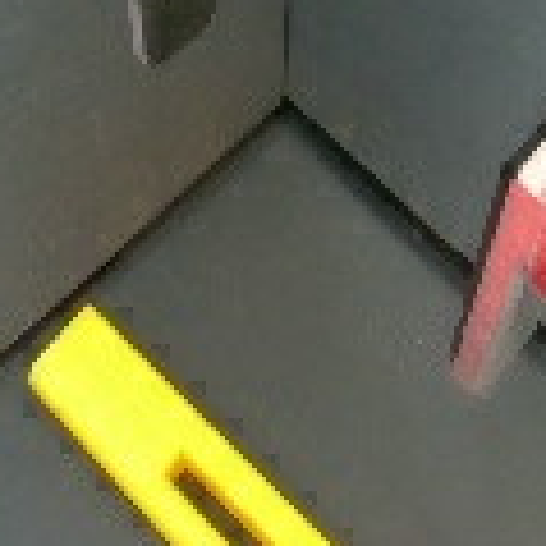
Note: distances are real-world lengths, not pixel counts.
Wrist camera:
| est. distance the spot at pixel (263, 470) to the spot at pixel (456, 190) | 14.5 centimeters |
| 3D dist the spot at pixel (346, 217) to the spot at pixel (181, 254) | 8.9 centimeters |
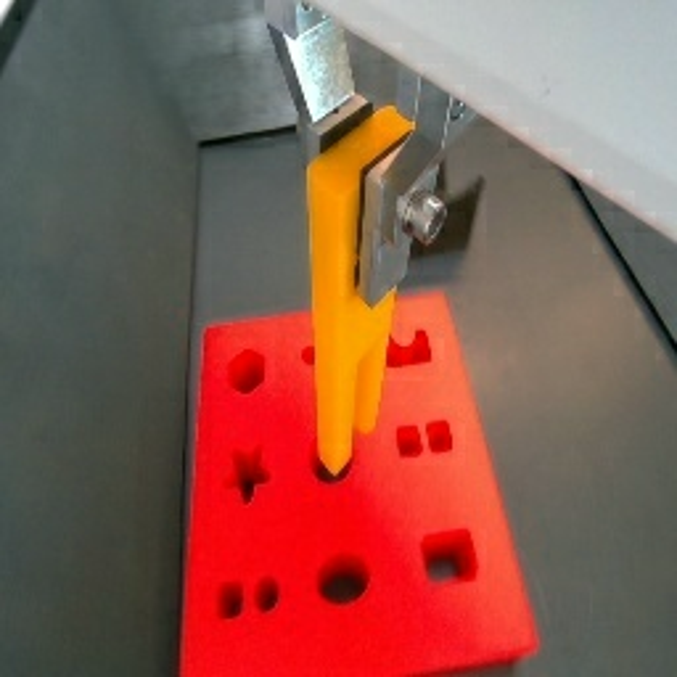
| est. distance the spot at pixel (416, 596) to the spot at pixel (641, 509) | 21.9 centimeters |
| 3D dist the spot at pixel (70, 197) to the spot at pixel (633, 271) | 59.5 centimeters |
